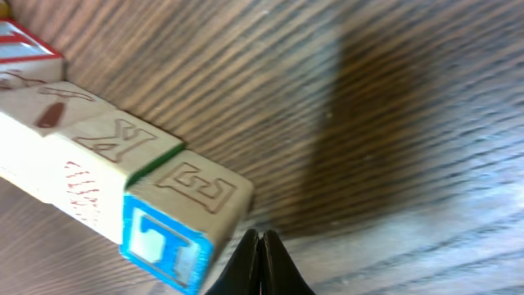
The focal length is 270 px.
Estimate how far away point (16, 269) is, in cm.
21.7
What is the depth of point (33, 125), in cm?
8.4
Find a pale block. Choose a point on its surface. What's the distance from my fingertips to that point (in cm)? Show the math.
Where the fingertips would meet: at (259, 244), depth ~ 9.5 cm
Pale block: at (186, 204), depth ~ 8.0 cm
Forward = object depth - fingertip depth = 8.0 - 9.5 = -1.5 cm
Right of the fingertips ~ -2.2 cm
Down from the fingertips ~ -1.7 cm
Total distance = sqrt(forward**2 + right**2 + down**2) = sqrt((-1.5)**2 + (-2.2)**2 + (-1.7)**2) = 3.2 cm
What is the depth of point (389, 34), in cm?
6.3
